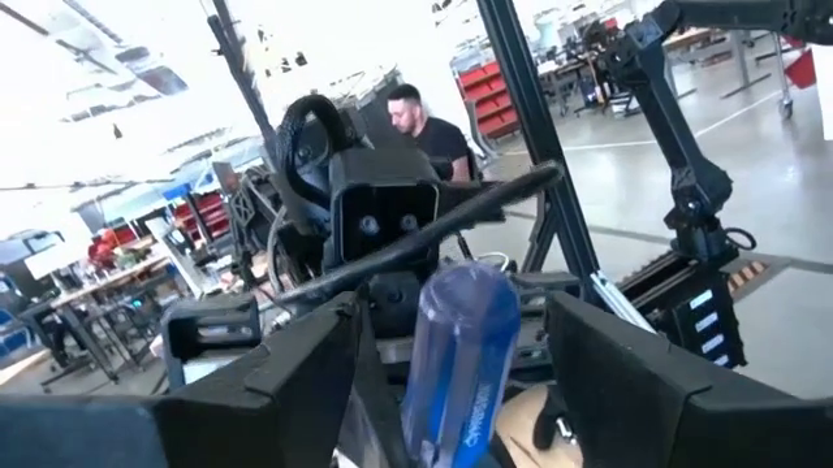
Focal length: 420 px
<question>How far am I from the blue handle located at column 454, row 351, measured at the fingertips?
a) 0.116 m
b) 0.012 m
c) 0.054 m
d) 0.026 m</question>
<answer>b</answer>
